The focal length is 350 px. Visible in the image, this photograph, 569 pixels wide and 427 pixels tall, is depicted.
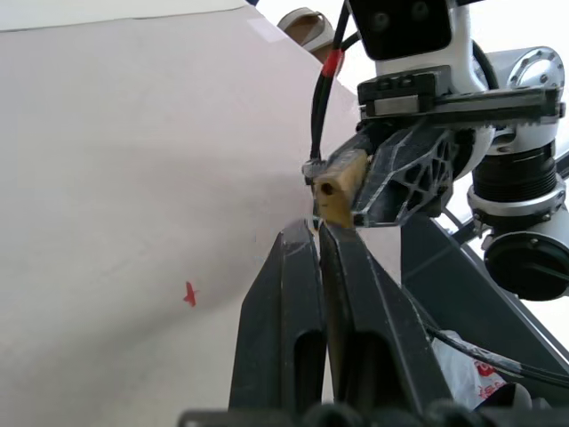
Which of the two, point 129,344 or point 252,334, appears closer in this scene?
point 252,334

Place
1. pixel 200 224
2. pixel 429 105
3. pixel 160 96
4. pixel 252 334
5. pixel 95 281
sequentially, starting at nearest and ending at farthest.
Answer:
pixel 252 334 < pixel 429 105 < pixel 95 281 < pixel 200 224 < pixel 160 96

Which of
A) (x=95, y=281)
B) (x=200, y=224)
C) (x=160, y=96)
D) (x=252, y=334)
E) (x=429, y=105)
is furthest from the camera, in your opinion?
(x=160, y=96)

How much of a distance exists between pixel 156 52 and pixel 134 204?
0.20m

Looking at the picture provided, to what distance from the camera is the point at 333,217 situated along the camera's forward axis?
110 mm

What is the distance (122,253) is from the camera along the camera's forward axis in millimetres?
196

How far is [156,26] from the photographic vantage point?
15.01 inches

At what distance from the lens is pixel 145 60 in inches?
12.84

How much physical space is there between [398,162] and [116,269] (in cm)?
15.5

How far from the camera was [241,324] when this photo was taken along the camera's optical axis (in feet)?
0.21

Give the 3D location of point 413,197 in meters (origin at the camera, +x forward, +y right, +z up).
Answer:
(0.124, 0.046, 0.006)

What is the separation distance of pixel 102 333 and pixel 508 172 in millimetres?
284

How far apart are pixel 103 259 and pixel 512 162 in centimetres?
27.8

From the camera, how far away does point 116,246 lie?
0.20m

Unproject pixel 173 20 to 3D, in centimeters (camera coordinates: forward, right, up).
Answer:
(41.6, -13.1, 23.1)

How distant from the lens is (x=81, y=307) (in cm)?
16.7

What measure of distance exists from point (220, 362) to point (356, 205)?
13.1 centimetres

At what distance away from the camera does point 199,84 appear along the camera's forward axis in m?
0.36

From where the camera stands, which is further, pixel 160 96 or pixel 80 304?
pixel 160 96

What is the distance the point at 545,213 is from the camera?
26.7cm

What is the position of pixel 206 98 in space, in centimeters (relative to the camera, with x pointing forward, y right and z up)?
(35.0, -7.6, 11.5)

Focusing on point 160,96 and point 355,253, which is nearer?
point 355,253

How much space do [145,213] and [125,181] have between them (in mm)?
26
